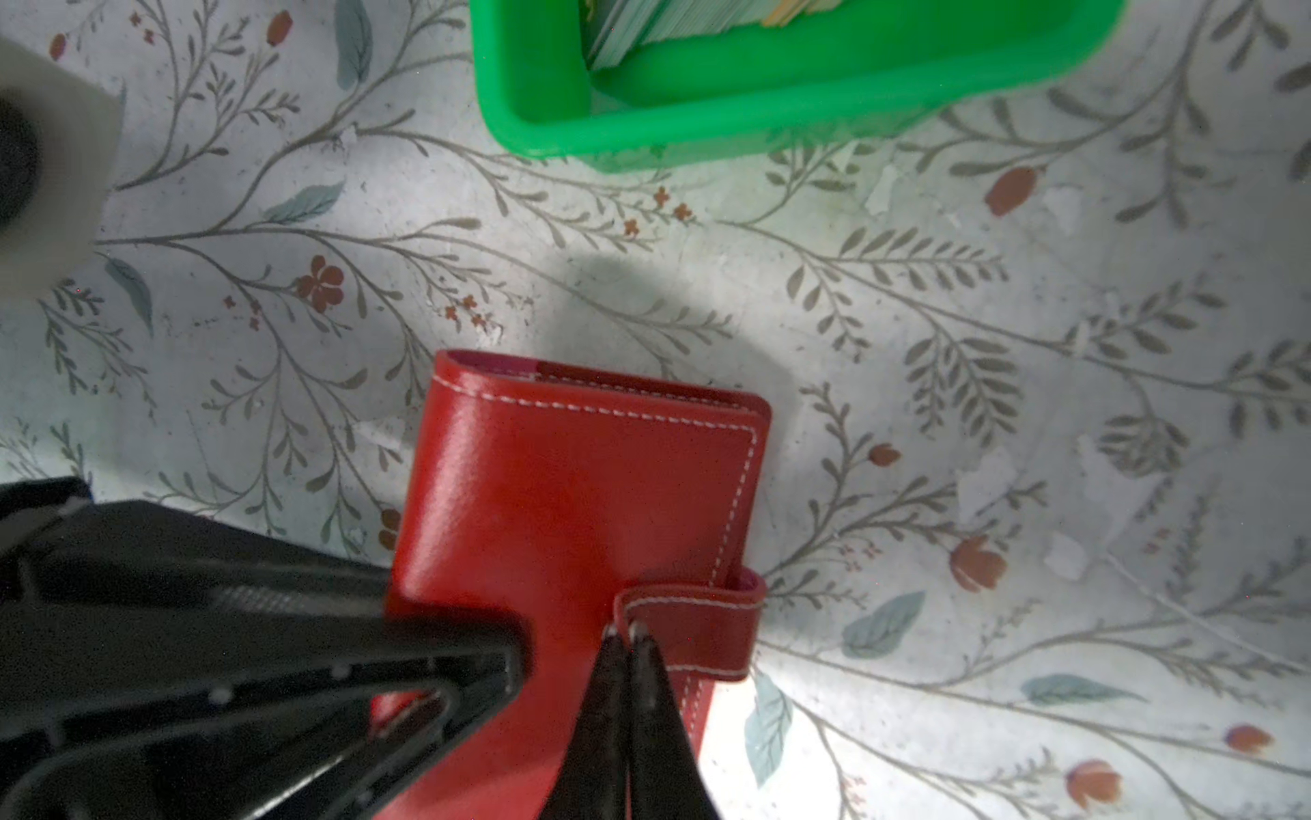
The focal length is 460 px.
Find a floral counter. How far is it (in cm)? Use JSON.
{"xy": [994, 356], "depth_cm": 10.4}
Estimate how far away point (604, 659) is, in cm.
8.3
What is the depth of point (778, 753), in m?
0.12
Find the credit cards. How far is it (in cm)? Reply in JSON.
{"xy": [674, 28], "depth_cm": 10.2}
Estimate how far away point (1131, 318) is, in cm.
9.8
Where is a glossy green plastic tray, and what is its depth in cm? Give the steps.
Position in the image: (709, 120)
Edge pixels: (476, 86), (1021, 86)
Span in pixels = 1021 - 476 = 545 px
True span: about 8.3 cm
Depth = focal length * true span / span in pixels = 460 * 8.3 / 545 = 7.0 cm
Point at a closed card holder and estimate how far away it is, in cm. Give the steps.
Position in the image: (581, 482)
Edge pixels: (391, 580), (756, 628)
Span in pixels = sqrt((756 - 391)^2 + (628 - 580)^2) = 368 px
True span: about 7.8 cm
Depth = focal length * true span / span in pixels = 460 * 7.8 / 368 = 9.8 cm
